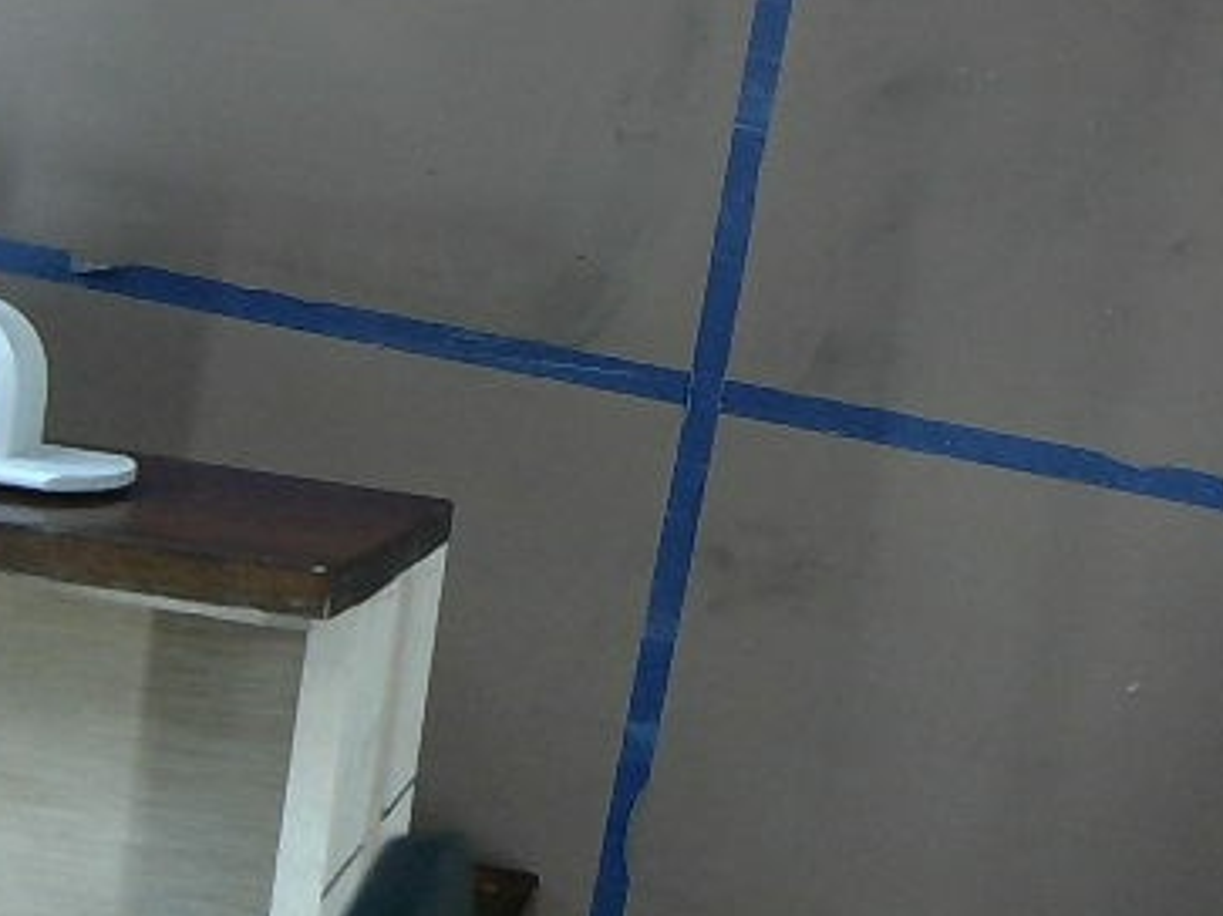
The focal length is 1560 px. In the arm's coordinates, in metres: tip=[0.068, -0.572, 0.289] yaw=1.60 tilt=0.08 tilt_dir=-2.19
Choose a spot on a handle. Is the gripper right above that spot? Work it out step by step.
Handle: at (1, 452)
Going straight down, the gripper lands at: (928, 437)
Error right in the picture ≈ -0.180 m
Error up in the picture ≈ 0.023 m
Picture right, in the arm's axes = (cos(yaw), sin(yaw)) = (cos(1.60), sin(1.60)) = (-0.029, 1.000)
Picture up, in the arm's axes = (-sin(yaw), cos(yaw)) = (-1.000, -0.029)
Move = error right · picture right + error up · picture up = -0.180 · (-0.029, 1.000) + 0.023 · (-1.000, -0.029) = (-0.018, -0.181) m
New position = tip + move = (0.068, -0.572) + (-0.018, -0.181) = (0.050, -0.753) m
Distance to move = √((-0.018)² + (-0.181)²) = 0.182 m
Lined up (within 0.02 m)? 0.182 ≥ 0.02, so no
